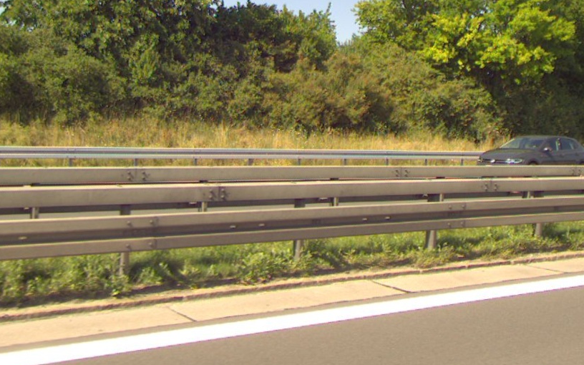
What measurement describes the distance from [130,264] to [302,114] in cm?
2404

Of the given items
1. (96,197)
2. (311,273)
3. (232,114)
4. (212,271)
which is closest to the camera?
(96,197)

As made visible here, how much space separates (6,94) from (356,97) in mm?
15577

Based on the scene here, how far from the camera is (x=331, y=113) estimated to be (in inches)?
1232

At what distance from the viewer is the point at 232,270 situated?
6834 millimetres

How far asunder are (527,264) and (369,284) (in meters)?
2.48

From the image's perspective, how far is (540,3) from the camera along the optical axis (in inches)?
1516

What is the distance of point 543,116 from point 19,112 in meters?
28.7

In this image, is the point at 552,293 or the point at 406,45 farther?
the point at 406,45

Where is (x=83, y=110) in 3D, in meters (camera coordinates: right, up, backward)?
(-7.63, 2.51, -25.01)

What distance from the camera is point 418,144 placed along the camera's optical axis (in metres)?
27.4

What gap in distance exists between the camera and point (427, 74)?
35.7 metres

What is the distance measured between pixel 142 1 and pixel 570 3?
2782 cm

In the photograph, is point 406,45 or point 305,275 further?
point 406,45

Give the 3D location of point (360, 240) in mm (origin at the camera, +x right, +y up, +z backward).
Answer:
(759, -634, -8298)

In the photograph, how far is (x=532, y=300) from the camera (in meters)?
6.62

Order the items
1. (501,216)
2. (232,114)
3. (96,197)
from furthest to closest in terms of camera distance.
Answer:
1. (232,114)
2. (501,216)
3. (96,197)

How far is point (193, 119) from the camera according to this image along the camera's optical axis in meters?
27.5

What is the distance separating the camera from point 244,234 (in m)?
6.83

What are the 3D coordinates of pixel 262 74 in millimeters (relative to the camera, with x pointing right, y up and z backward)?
(-1344, 4538, -30373)

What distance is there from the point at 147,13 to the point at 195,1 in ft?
7.73

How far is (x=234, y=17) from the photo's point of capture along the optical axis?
32.2 m

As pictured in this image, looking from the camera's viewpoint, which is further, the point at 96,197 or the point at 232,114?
the point at 232,114
